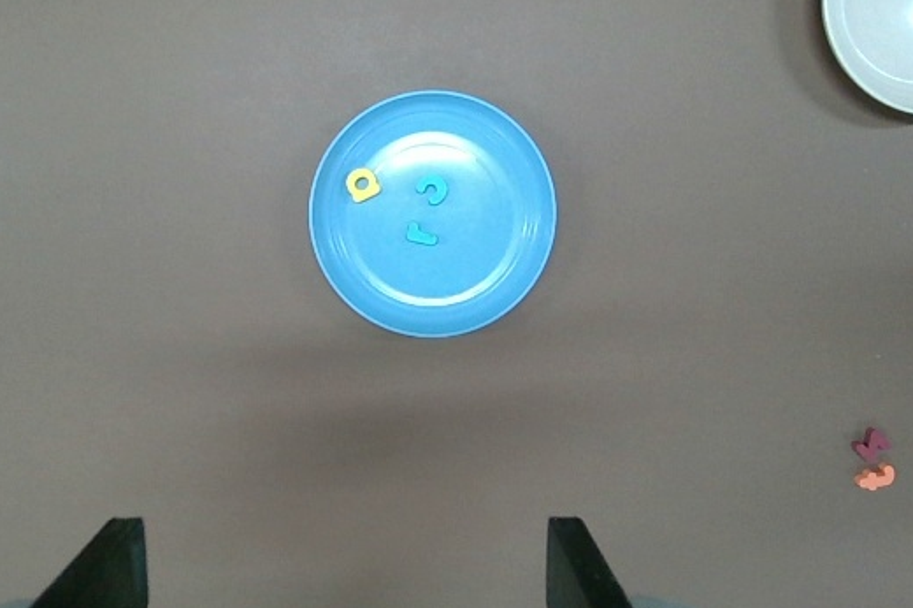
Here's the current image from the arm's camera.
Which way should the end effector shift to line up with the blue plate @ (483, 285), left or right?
right
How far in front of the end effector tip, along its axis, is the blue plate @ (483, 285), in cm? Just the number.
40.6
